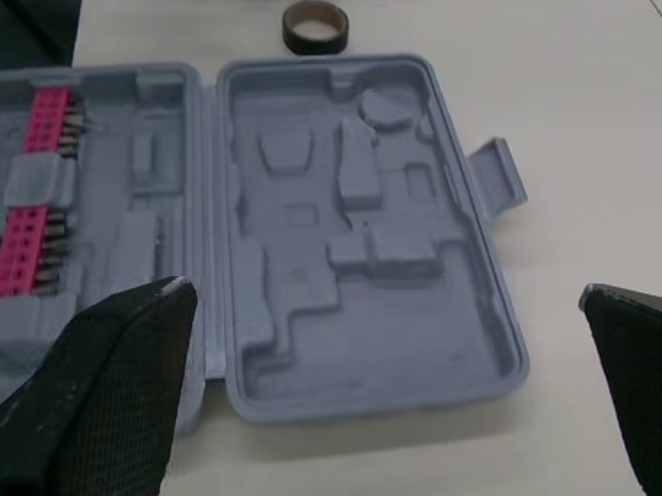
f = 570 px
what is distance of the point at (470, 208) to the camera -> It's roughly 264 millimetres from the lens.
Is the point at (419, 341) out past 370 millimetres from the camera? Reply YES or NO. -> NO.
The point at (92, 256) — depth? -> Roughly 259 millimetres from the viewpoint.
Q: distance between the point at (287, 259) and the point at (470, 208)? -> It comes to 88 millimetres.
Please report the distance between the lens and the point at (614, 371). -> Looks like 90 millimetres.
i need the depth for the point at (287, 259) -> 258 millimetres from the camera.
